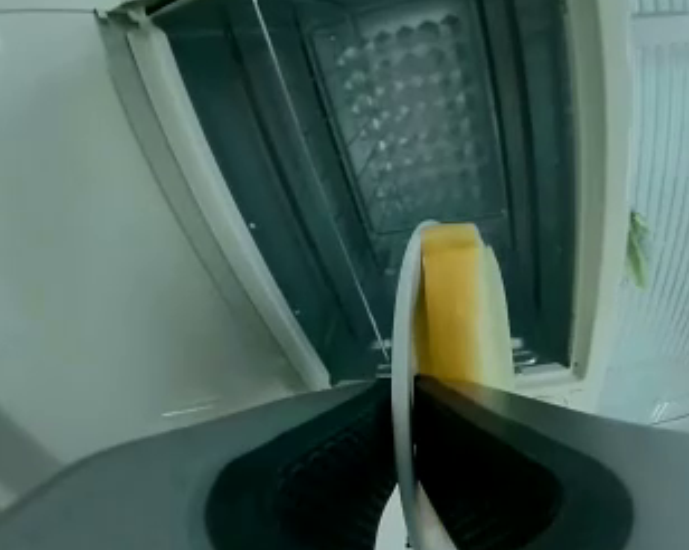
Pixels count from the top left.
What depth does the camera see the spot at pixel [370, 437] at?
9 cm, roughly.
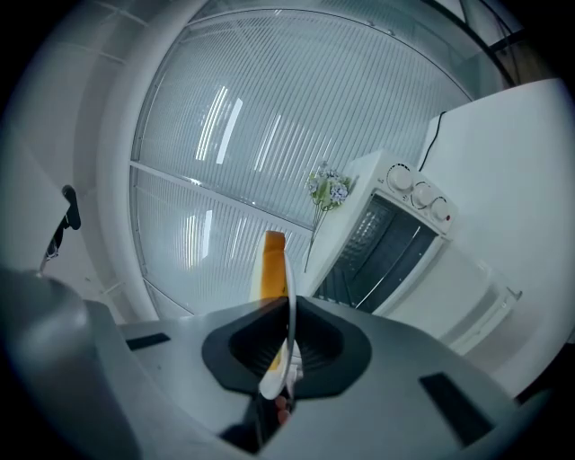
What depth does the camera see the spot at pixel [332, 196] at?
29 cm, roughly.
